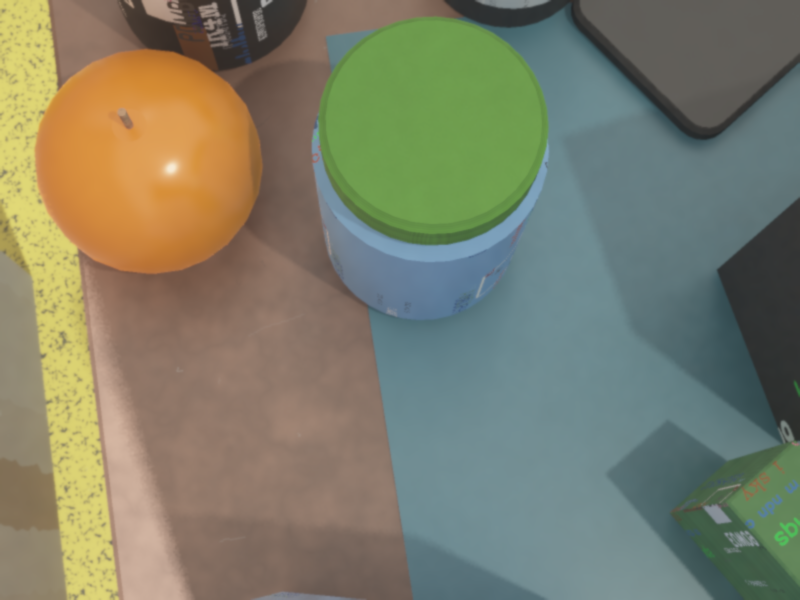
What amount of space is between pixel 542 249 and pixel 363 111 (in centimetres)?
11.8

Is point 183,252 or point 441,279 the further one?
point 183,252

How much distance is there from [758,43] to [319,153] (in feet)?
0.587

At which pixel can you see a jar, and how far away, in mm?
(428, 164), 297 mm

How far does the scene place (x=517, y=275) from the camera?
1.297 feet

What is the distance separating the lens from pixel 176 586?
0.372 m

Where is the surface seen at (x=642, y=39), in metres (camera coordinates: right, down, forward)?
(0.084, -0.090, 0.406)

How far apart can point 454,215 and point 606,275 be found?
117 mm

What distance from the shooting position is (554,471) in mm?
381

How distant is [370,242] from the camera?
31.2 cm

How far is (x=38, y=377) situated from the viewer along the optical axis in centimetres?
99.2

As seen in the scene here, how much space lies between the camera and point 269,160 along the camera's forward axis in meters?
0.404

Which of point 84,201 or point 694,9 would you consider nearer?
point 84,201

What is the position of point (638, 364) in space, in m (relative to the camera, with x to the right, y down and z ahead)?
(0.079, 0.021, 0.389)

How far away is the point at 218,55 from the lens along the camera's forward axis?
15.46 inches

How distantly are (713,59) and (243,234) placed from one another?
0.172m

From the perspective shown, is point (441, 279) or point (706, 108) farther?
point (706, 108)

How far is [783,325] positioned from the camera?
35.5 centimetres
